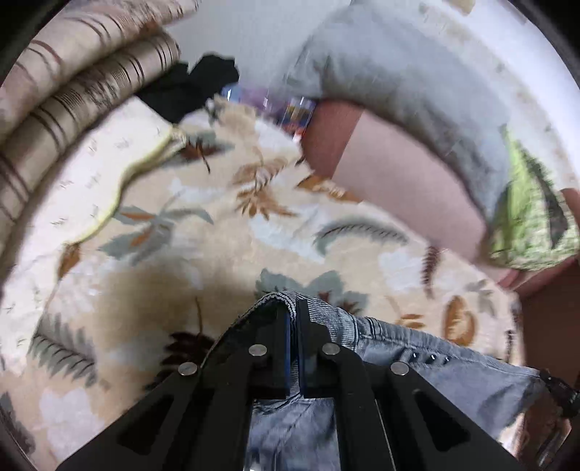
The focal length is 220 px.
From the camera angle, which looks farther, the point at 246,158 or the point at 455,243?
the point at 455,243

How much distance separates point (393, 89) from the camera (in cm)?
29.5

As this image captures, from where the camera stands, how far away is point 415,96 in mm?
286

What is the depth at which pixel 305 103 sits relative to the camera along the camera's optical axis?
38.6 centimetres

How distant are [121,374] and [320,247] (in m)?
0.285

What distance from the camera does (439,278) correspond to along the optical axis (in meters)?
0.366

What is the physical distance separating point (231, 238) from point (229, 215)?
36 mm

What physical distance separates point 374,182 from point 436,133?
0.175m

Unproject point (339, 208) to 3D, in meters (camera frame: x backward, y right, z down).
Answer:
(-0.381, 0.089, -0.071)

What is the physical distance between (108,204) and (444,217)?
622mm

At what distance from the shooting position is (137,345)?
15.1 cm

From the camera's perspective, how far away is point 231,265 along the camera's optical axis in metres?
0.251

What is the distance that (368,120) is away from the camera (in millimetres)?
369

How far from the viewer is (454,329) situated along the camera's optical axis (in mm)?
301

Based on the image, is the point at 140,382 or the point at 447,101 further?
the point at 447,101

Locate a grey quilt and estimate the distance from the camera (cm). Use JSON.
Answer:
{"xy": [399, 73], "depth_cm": 27.0}

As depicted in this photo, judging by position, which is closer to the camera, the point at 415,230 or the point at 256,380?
the point at 256,380

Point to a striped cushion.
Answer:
(74, 83)

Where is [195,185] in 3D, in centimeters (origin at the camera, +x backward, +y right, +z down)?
(-29.7, -13.6, -9.3)
